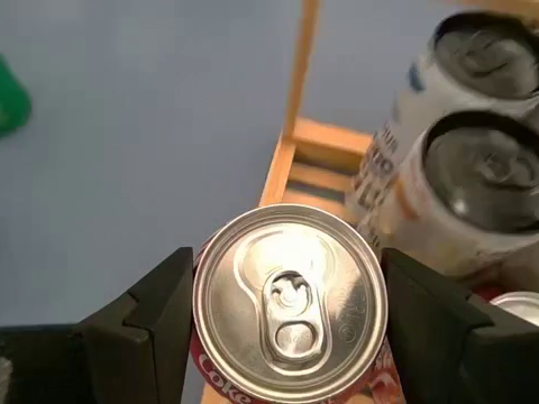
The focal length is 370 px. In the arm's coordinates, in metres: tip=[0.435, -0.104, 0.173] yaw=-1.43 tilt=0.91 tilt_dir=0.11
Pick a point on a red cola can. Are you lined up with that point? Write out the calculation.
Red cola can: at (288, 303)
Spot straight below the gripper: (284, 266)
Gap right in the picture ≈ -0.001 m
Gap up in the picture ≈ -0.013 m
Picture right, in the arm's axes = (cos(yaw), sin(yaw)) = (cos(-1.43), sin(-1.43)) = (0.140, -0.990)
Picture up, in the arm's axes = (-sin(yaw), cos(yaw)) = (0.990, 0.140)
Move = gap right × picture right + gap up × picture up = -0.001 × (0.140, -0.990) + (-0.013) × (0.990, 0.140) = (-0.013, -0.001) m
New position = tip + move = (0.435, -0.104) + (-0.013, -0.001) = (0.422, -0.105) m
Length of the move = √((-0.013)² + (-0.001)²) = 0.013 m
Lined up (within 0.02 m)? 0.013 < 0.02, so yes
